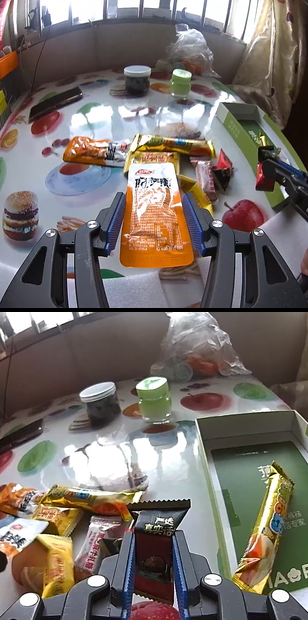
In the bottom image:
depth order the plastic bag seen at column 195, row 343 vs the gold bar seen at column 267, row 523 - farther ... The plastic bag.
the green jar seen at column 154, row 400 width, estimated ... 0.054 m.
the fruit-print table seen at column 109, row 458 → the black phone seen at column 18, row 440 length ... 0.264 m.
